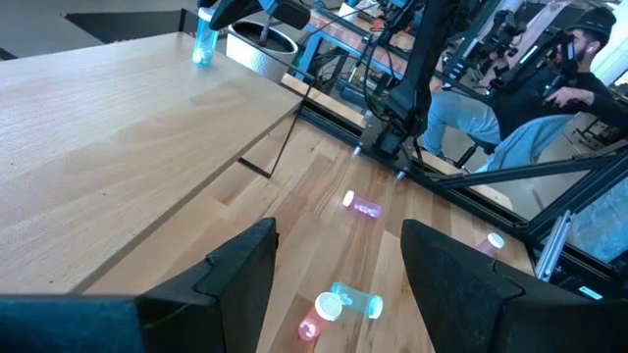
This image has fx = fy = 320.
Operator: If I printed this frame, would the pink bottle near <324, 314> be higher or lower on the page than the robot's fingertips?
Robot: The pink bottle near <324, 314> is lower in the frame.
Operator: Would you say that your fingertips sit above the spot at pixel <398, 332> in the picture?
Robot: Yes.
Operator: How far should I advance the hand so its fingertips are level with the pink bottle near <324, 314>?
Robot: The pink bottle near <324, 314> is 5.8 inches ahead.
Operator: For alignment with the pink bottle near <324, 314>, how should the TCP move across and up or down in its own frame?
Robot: Go 0.1 inches to the left and 6.8 inches down.
